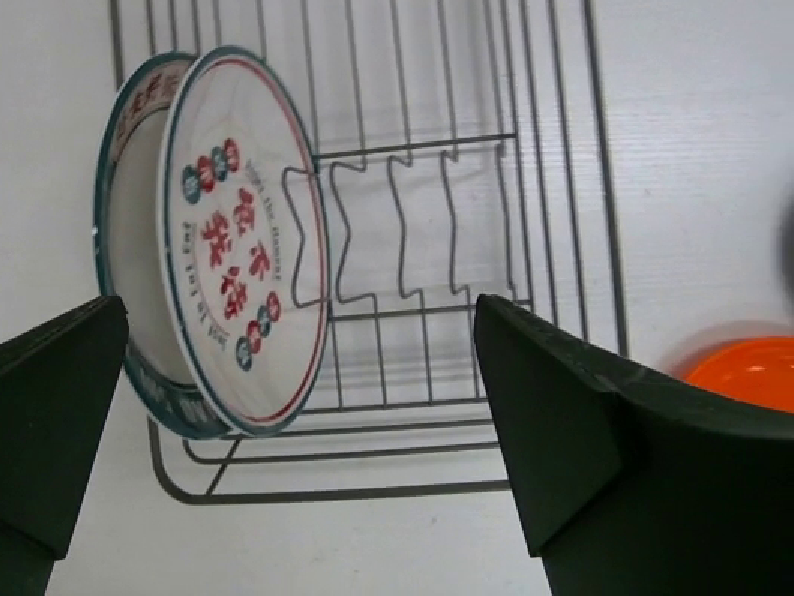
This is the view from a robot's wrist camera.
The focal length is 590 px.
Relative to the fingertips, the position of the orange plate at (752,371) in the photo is lower.
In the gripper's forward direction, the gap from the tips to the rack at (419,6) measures 30.6cm.
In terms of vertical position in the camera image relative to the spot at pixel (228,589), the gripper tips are further up.
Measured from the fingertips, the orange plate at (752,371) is 37.4cm away.
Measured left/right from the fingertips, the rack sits 7.8cm right.
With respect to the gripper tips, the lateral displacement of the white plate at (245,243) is 3.4cm left.
